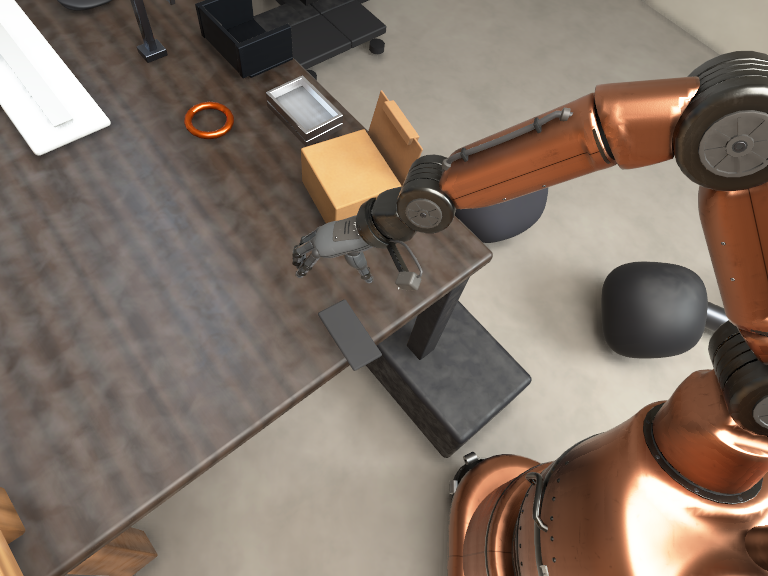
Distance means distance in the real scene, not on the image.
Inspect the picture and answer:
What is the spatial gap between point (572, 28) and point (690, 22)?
621 mm

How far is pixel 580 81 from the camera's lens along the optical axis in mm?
2518

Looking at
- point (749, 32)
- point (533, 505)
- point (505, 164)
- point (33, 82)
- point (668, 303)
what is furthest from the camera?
point (749, 32)

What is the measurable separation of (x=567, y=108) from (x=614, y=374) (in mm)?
1517

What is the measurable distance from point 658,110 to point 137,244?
0.90 metres

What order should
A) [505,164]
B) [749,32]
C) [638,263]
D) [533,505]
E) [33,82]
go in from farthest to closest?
1. [749,32]
2. [638,263]
3. [33,82]
4. [533,505]
5. [505,164]

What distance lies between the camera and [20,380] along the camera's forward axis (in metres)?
0.88

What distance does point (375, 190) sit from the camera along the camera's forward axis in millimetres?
1019

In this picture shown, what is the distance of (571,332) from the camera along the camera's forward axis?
1877mm

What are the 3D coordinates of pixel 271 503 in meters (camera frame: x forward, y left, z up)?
(1.516, 0.315, -0.603)

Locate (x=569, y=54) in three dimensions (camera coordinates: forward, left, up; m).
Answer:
(2.604, -0.891, 1.122)

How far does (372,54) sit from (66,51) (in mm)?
1480

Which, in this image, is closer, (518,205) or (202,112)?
(202,112)

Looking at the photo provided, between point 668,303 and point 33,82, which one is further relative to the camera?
point 668,303

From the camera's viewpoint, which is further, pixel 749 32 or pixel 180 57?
pixel 749 32

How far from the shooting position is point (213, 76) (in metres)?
1.26

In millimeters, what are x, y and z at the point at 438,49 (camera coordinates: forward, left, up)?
(2521, -253, 1109)

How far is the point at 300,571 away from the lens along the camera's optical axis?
4.737 ft

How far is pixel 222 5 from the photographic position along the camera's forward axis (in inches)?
49.92

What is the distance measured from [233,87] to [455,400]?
3.186ft

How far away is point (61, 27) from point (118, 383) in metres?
0.92

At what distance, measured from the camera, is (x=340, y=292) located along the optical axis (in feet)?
3.35

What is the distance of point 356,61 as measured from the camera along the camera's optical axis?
242.3cm
